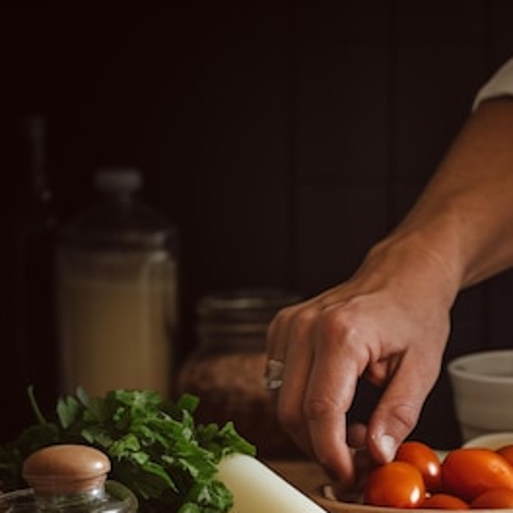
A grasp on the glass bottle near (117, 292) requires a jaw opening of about 0.08 meters.
